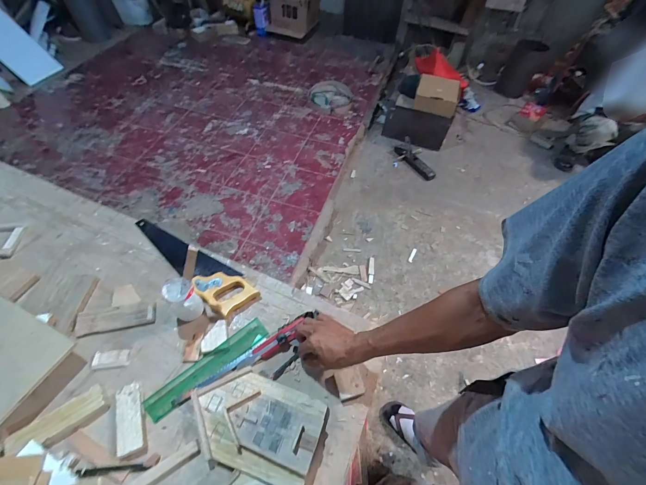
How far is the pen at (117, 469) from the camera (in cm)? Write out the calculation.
Edge pixels: (75, 473), (150, 466)
Real size parallel to the image plane: about 12.5 cm
Size in pixels = sqrt((150 - 75)^2 + (473 - 466)^2) = 75 px
Focal length: about 300 px
Depth = focal length * real size / size in pixels = 300 * 12.5 / 75 = 50.0 cm
